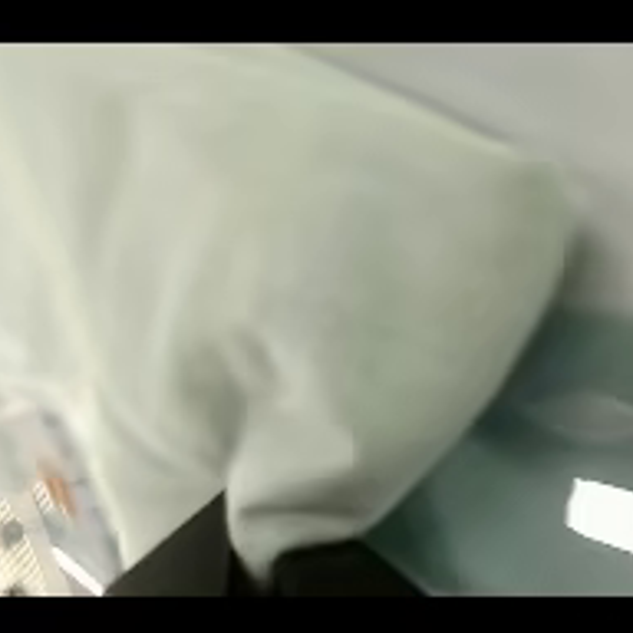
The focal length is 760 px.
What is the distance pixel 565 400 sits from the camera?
0.14 m

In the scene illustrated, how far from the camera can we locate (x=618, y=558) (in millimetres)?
145

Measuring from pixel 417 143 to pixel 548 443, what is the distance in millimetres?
62

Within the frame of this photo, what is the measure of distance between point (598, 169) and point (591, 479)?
0.06 meters

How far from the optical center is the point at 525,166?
0.13 m

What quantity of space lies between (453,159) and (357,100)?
2.4 centimetres

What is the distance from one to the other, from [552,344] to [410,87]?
53 mm

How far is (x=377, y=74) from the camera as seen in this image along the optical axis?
145 mm

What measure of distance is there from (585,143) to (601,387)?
42mm

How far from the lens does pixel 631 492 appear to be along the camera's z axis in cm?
13.8

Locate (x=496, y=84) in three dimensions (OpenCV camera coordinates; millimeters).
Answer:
(29, -37, 128)

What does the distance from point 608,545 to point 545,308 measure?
0.157ft

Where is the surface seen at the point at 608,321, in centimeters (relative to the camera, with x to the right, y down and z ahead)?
(4.8, 0.1, 12.9)

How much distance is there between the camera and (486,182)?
135mm

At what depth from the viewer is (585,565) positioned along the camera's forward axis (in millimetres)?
152

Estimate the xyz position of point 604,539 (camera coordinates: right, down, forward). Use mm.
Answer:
(54, 42, 146)

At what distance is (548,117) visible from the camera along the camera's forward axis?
0.402 feet

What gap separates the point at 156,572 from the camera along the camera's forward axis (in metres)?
0.13
